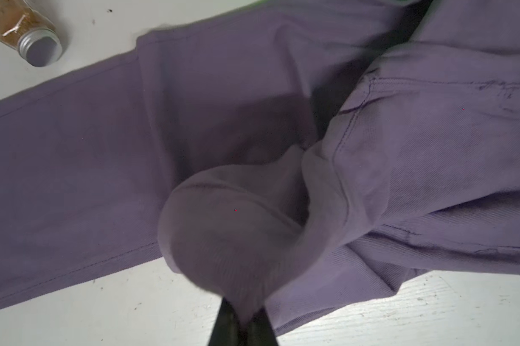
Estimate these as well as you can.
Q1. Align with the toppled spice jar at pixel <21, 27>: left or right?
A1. I'd say left.

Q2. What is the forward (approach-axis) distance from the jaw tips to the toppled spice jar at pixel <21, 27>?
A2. About 26.8 centimetres, forward only.

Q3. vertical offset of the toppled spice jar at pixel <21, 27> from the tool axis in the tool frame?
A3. Go 5.3 centimetres up.

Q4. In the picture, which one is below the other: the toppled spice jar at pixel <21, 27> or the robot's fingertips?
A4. In the picture, the robot's fingertips are below the toppled spice jar at pixel <21, 27>.

